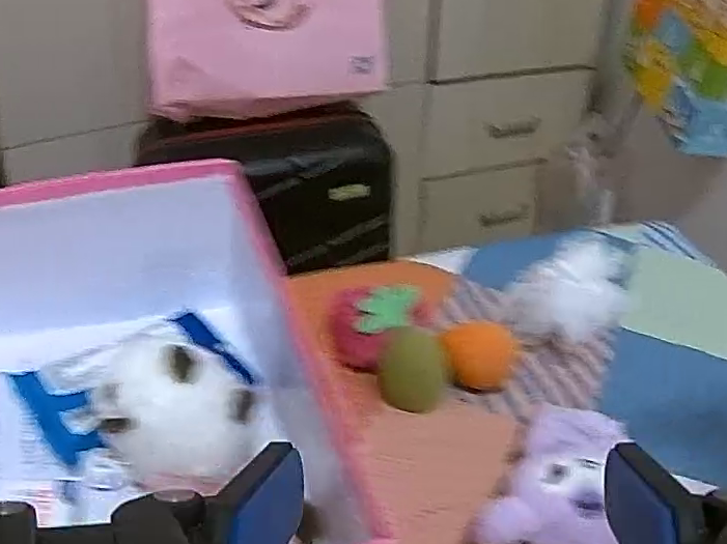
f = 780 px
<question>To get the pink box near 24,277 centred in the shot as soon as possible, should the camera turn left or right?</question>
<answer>left</answer>
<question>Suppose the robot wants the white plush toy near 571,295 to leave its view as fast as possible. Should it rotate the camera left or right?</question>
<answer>left</answer>
